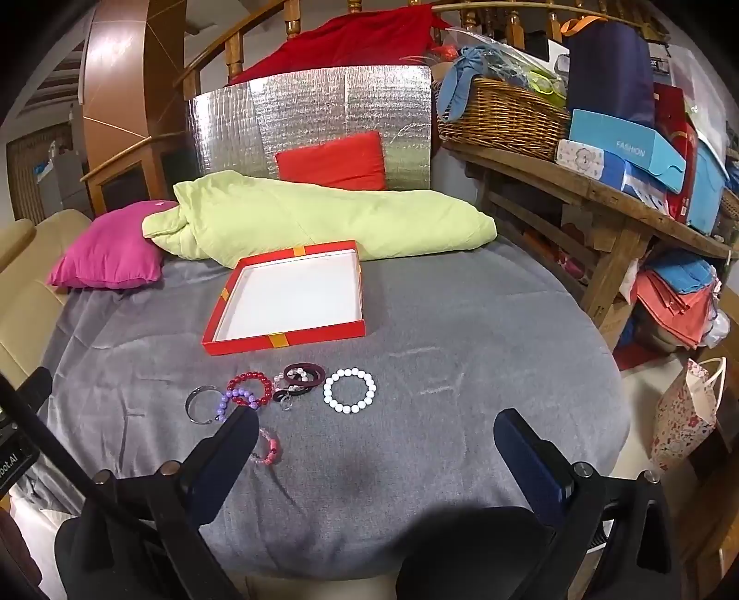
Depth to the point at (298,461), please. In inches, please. 11.0
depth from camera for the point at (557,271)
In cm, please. 80.6
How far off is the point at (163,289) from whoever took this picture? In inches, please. 23.7
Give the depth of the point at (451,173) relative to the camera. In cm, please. 109.6
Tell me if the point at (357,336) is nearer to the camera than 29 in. Yes.
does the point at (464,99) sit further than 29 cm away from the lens Yes.
